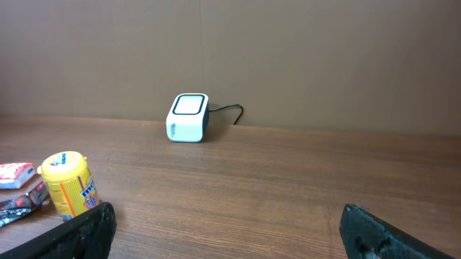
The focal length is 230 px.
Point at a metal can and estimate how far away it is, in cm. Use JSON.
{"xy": [63, 170], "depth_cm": 31.6}
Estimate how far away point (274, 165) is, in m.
0.469
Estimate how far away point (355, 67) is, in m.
0.551
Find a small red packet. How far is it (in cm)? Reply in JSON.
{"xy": [16, 172], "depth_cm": 42.4}
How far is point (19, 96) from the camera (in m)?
0.793
